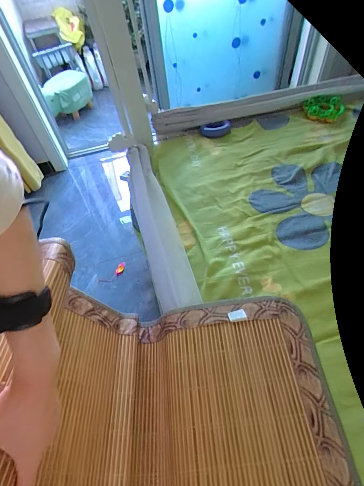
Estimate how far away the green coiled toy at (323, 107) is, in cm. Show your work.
Edges: (302, 109), (345, 109)
True span ≈ 16.7 cm
Span in the image = 345 - 302 = 43 px
Focal length ≈ 280 px
Depth = focal length × true span / span in the image = 280 × 16.7 / 43 = 108.7 cm
